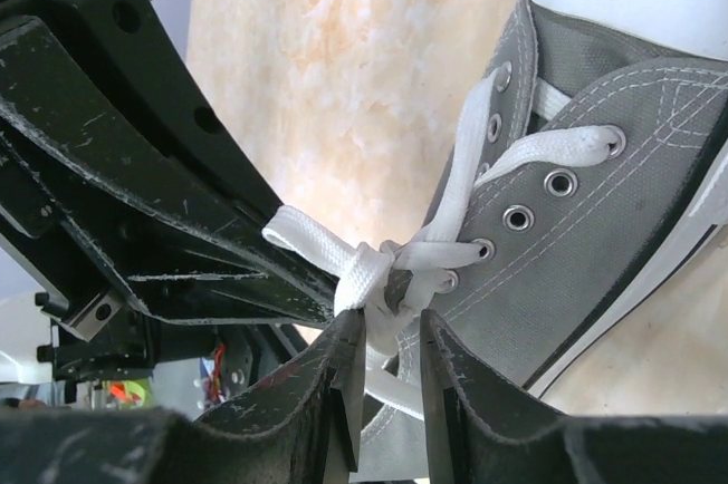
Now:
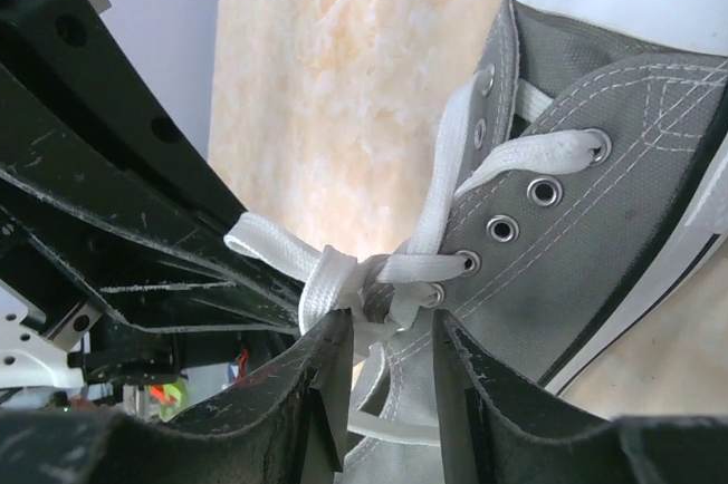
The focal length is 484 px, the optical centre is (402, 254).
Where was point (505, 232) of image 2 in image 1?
[520, 221]
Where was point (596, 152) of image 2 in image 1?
[612, 147]
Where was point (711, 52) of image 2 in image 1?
[721, 58]
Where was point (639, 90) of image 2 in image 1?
[654, 91]
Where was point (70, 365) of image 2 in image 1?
[40, 359]
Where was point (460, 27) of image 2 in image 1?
[460, 25]
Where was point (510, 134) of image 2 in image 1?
[528, 128]
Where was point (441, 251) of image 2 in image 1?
[459, 239]
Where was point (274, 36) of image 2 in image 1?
[256, 26]
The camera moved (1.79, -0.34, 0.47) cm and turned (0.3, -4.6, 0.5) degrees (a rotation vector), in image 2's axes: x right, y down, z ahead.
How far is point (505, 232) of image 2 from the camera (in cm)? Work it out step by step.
Match in image 1: (520, 221)
Lens distortion: small
Corrected for the turn = (520, 221) rotated by (-0.3, 4.6, -0.5) degrees = (562, 222)
Parallax in x = 562 - 505 = 57 px
Pixels from centre = 562 - 402 = 160 px
Depth = (focal length * move right - pixels from centre * move ahead) / parallax = (484 * 1.79 - 160 * 0.47) / 57 = (866.36 - 75.2) / 57 = 791.16 / 57 = 13.9 cm
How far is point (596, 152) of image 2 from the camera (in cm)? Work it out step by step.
Match in image 1: (612, 147)
Lens distortion: small
Corrected for the turn = (612, 147) rotated by (-0.3, 4.6, -0.5) degrees = (659, 143)
Parallax in x = 659 - 596 = 63 px
Pixels from centre = 659 - 402 = 257 px
Depth = (focal length * move right - pixels from centre * move ahead) / parallax = (484 * 1.79 - 257 * 0.47) / 63 = (866.36 - 120.79) / 63 = 745.57 / 63 = 11.8 cm
